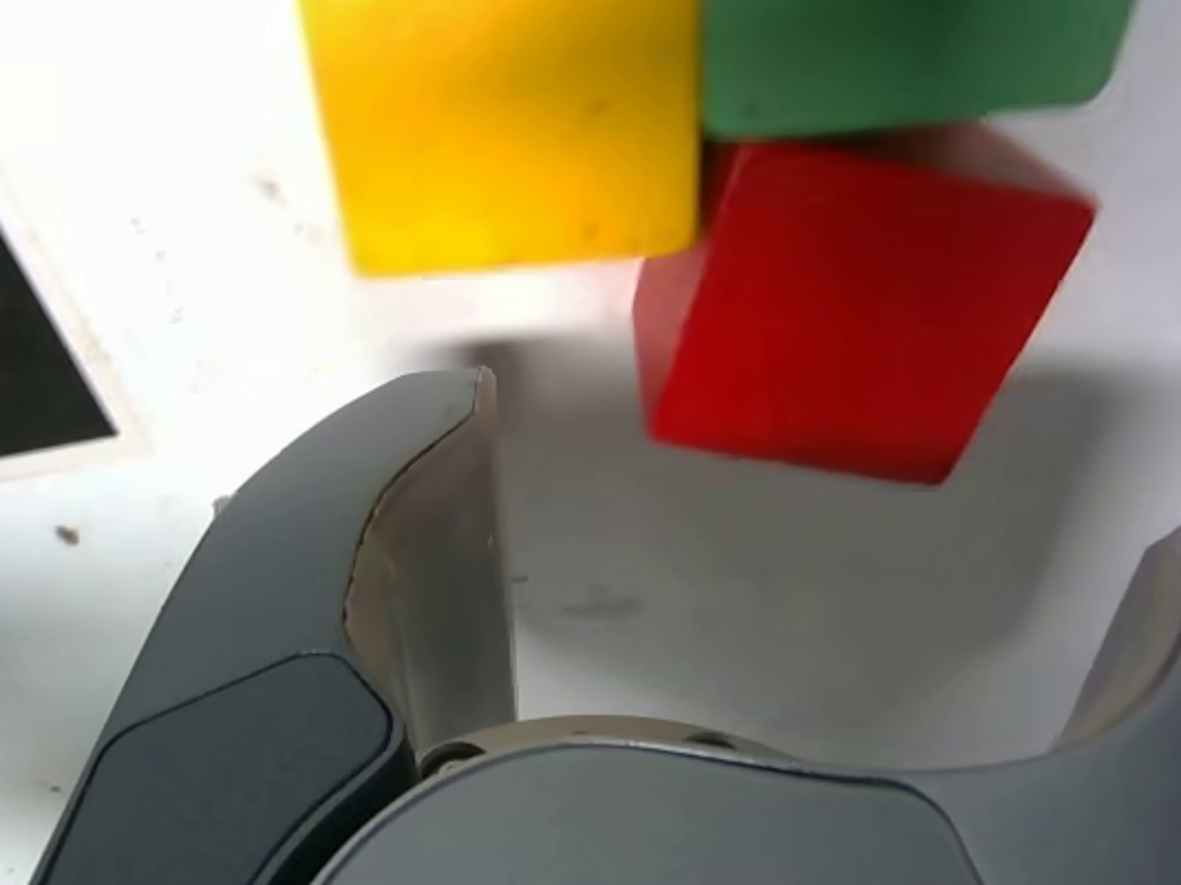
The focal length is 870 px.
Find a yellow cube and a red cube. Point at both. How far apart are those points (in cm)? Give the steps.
Yellow cube: at (504, 82), depth ≈ 8.8 cm
Red cube: at (857, 303), depth ≈ 9.7 cm
Gap in the image plane ≈ 4.5 cm
Depth gap = 9.7 - 8.8 = 0.9 cm
Total distance = √(gap in the image plane² + depth gap²) = √(4.5² + 0.9²) = 4.6 cm
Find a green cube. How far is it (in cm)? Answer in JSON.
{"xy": [912, 18], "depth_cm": 8.1}
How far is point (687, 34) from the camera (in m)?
0.085
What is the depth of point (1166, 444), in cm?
15.3
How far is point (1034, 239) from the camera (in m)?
0.091
